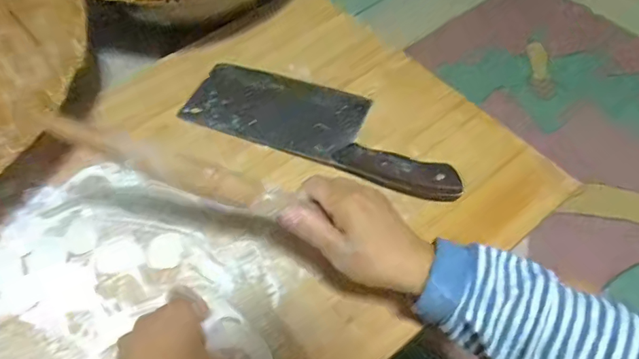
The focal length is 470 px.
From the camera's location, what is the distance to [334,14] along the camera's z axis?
1.805ft

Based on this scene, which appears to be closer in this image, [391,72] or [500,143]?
[500,143]

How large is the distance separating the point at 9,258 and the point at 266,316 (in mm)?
261

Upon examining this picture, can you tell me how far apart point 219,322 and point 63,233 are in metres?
0.190

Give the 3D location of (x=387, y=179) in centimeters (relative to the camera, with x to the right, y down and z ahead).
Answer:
(6.7, 0.0, 45.9)

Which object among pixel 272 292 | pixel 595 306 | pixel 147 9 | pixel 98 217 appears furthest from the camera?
pixel 147 9

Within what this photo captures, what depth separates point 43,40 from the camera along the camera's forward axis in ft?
1.621

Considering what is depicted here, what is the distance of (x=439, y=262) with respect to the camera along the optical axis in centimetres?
35.3

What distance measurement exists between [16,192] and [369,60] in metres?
0.411

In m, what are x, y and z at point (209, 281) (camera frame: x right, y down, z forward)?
(-0.101, 0.094, 0.427)

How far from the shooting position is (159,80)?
0.600 metres

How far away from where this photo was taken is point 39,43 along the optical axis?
49.2 centimetres

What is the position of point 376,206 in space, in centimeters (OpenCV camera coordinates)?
(4.5, 2.1, 36.5)

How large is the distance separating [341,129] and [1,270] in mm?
362

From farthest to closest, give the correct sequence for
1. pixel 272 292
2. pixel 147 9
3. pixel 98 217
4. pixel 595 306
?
pixel 147 9 → pixel 98 217 → pixel 272 292 → pixel 595 306

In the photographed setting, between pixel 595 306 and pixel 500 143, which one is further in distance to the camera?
pixel 500 143

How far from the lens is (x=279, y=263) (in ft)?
1.421

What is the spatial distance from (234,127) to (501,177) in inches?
11.46

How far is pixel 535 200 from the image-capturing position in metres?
0.453

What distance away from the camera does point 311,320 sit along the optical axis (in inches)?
16.29

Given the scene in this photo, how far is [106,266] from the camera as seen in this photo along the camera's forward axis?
44.0 centimetres

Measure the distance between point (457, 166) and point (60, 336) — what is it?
1.334ft

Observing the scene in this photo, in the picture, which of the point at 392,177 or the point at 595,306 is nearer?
the point at 595,306
